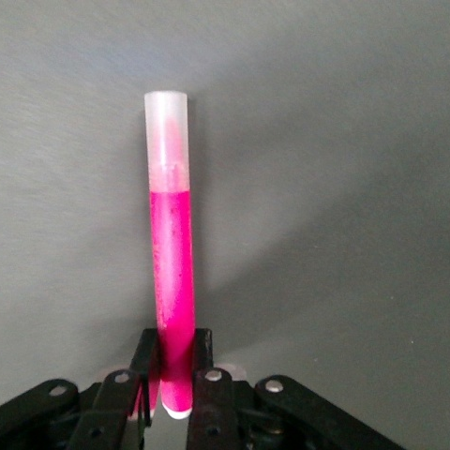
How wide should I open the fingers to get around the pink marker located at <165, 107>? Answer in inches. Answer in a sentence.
The true width of the pink marker located at <165, 107> is 0.6 in.
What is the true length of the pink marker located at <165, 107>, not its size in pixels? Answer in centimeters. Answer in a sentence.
The object referred to as the pink marker located at <165, 107> is roughly 12.7 cm long.
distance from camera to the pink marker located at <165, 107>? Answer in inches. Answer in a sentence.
The pink marker located at <165, 107> has a depth from the camera of 4.9 in.
